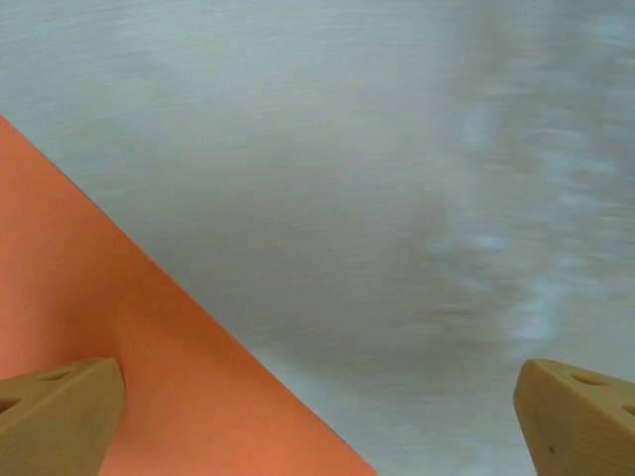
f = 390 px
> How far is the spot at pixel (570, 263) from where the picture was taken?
10 centimetres.
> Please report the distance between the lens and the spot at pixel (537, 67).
9 centimetres.
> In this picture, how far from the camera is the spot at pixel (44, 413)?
7 centimetres.
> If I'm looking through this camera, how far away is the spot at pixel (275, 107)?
9 centimetres.
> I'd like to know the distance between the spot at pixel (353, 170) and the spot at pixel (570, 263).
6 centimetres.
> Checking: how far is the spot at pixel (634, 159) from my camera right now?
10 centimetres.
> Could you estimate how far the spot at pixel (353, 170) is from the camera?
9 centimetres.
